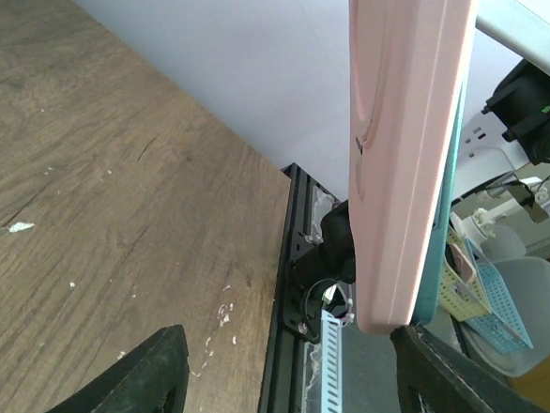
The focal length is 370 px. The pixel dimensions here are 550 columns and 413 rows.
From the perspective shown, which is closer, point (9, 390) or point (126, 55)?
point (9, 390)

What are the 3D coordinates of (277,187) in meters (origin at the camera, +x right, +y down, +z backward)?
(0.005, -0.036, -0.699)

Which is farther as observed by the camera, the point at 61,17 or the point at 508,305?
the point at 508,305

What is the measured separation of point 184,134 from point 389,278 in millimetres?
549

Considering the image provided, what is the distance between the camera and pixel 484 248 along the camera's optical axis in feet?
4.97

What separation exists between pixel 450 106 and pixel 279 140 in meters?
0.72

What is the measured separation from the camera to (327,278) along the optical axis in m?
0.51

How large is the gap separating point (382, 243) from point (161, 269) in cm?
36.3

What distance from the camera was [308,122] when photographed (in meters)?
0.75

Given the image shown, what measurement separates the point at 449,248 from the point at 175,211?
85.3cm

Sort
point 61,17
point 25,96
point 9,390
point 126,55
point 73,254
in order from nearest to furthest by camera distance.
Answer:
point 9,390, point 73,254, point 25,96, point 61,17, point 126,55

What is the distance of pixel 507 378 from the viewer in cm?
96.2

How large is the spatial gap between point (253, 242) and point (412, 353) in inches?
18.75

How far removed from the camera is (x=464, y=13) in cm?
6.8

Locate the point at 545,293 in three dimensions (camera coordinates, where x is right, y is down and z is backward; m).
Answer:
(0.834, 0.267, -1.086)

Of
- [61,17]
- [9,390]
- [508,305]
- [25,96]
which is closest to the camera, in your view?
[9,390]

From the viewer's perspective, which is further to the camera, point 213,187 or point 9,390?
point 213,187

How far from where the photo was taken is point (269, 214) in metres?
0.63

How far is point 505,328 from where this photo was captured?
919 mm

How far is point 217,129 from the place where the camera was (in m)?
0.68

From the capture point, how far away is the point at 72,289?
33.5cm

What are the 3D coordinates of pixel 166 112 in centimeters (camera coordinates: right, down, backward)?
(-17.4, -15.1, -59.7)

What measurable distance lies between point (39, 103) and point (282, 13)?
1.352 feet
